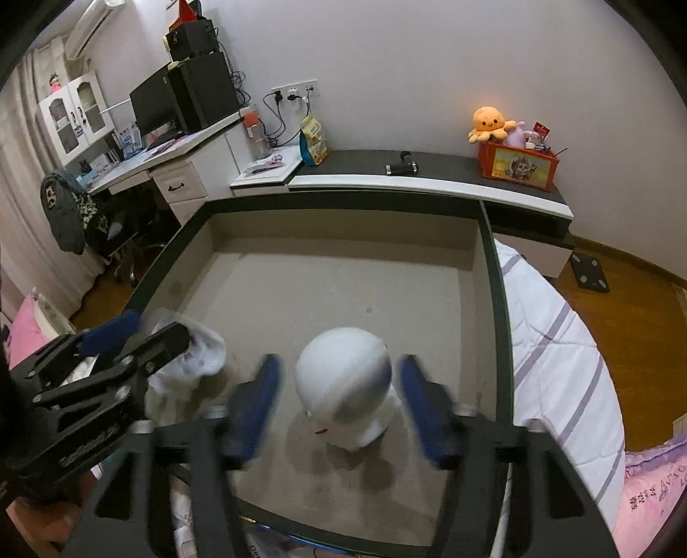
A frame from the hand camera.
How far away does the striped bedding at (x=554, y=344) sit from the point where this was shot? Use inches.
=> 6.0in
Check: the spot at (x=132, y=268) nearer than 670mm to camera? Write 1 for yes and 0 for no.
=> 0
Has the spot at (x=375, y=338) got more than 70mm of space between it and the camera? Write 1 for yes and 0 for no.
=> 1
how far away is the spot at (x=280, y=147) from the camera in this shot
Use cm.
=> 122.7cm
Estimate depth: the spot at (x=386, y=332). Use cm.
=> 18.8cm
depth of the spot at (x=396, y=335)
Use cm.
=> 18.5cm
